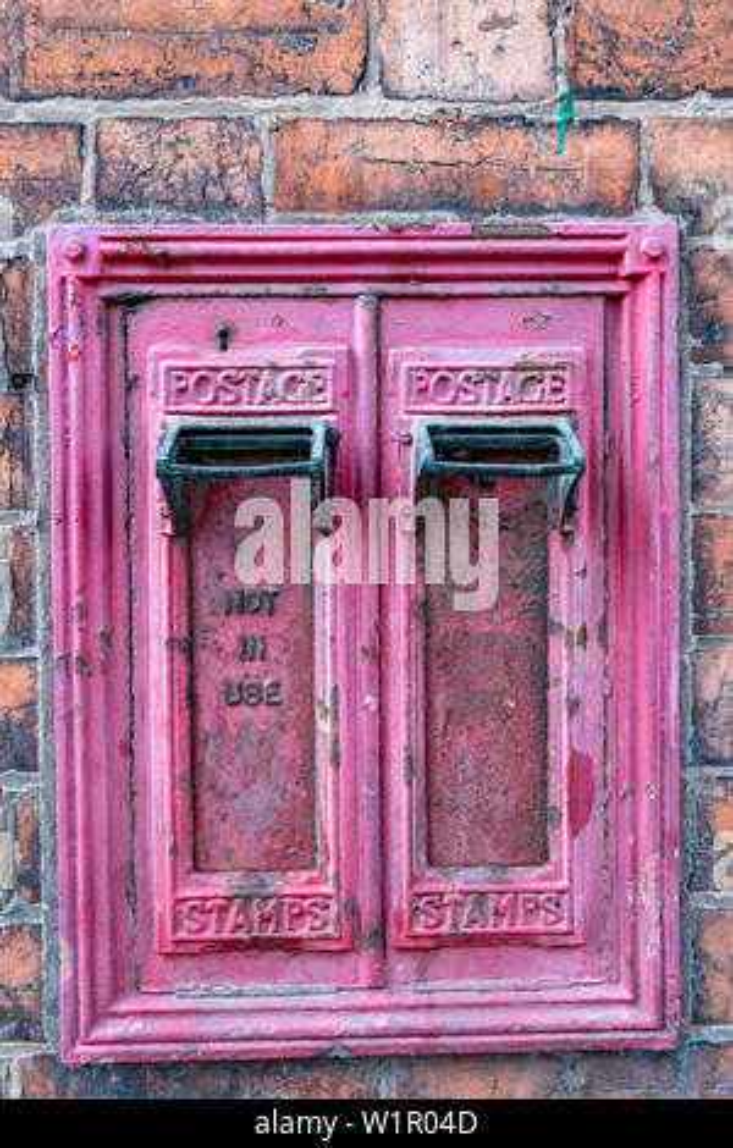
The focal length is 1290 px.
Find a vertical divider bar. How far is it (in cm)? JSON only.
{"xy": [367, 648], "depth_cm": 79.3}
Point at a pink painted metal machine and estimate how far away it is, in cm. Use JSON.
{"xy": [365, 687], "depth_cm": 79.5}
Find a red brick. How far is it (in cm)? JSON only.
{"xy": [201, 1080], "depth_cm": 81.4}
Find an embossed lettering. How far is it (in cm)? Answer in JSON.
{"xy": [489, 387], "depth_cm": 78.4}
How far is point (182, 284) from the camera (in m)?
0.785
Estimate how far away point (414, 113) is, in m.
0.785
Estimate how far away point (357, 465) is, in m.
0.789
